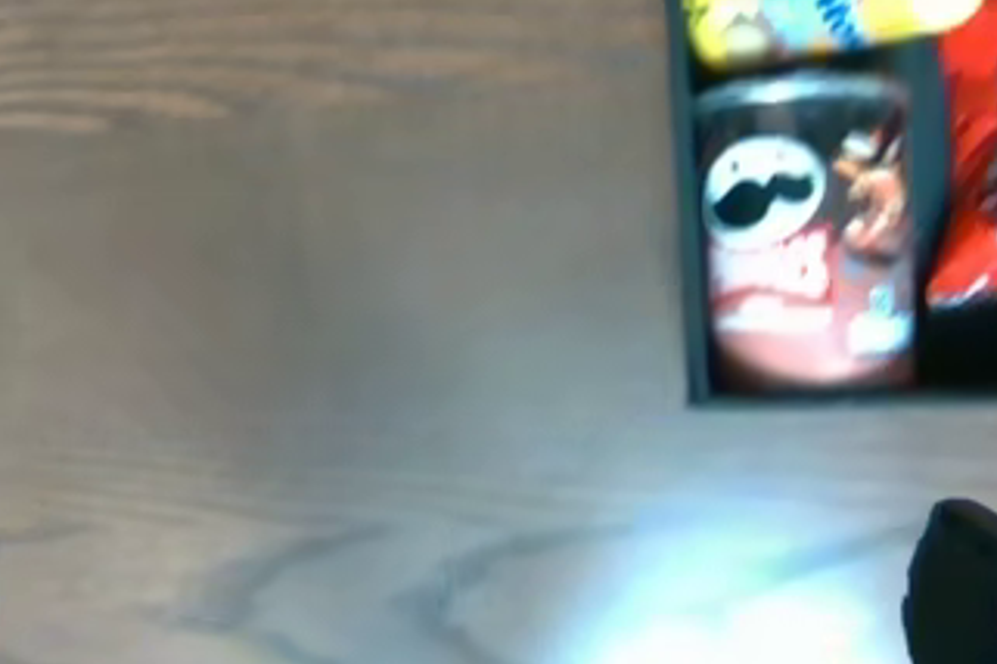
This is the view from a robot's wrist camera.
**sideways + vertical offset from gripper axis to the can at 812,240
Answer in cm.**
It's 12.1cm right and 8.4cm down.

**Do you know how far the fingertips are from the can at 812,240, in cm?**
Close to 26.0cm.

